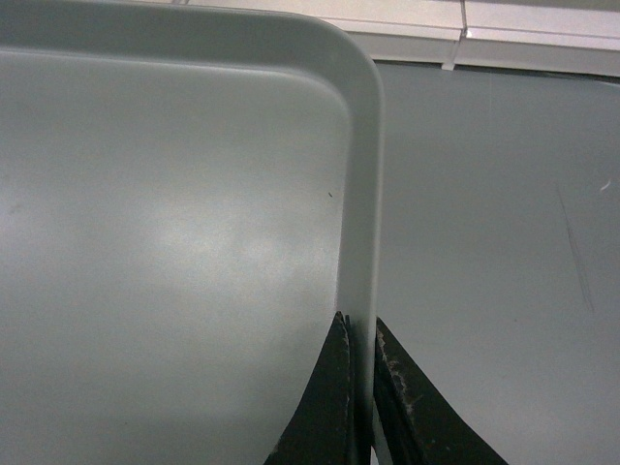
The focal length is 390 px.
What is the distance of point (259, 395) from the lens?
9.9cm

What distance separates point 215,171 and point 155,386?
2.50 inches

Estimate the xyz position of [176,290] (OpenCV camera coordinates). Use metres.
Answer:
(-0.039, 0.014, 0.106)

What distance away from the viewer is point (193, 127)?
129 millimetres

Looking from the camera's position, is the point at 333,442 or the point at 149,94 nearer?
the point at 333,442

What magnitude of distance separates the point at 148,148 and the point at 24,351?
0.068 meters

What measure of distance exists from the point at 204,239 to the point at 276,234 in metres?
0.021

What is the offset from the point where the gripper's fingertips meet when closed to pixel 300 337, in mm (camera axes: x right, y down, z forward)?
(-13, 4, 5)

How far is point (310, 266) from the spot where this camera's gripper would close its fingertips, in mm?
22

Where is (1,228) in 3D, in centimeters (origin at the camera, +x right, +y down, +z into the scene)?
(-9.1, -0.3, 11.1)

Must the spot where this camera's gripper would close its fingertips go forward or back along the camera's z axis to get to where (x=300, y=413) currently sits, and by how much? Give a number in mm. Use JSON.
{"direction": "back", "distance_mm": 34}

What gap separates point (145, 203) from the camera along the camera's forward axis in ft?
0.379

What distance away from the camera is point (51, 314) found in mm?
104

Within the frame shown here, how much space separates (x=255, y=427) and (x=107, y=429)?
0.036 metres

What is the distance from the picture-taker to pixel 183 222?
11.3 centimetres

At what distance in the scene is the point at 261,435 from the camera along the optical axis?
99 millimetres

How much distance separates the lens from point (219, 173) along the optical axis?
0.396 ft

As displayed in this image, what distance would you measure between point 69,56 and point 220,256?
0.098 meters

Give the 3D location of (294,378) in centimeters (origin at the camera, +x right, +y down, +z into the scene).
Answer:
(-0.6, 3.7, 10.3)

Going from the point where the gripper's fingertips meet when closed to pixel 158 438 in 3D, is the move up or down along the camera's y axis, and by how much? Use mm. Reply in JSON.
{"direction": "down", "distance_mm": 27}

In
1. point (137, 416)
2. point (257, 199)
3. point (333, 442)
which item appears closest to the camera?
point (333, 442)

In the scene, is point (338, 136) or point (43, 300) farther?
point (338, 136)

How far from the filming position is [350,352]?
0.082 meters

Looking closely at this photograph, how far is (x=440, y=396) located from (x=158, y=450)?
7.1 cm

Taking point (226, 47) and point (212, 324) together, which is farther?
point (226, 47)

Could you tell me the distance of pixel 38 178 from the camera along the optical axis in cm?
12.1

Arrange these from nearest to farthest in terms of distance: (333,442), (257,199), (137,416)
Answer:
1. (333,442)
2. (137,416)
3. (257,199)
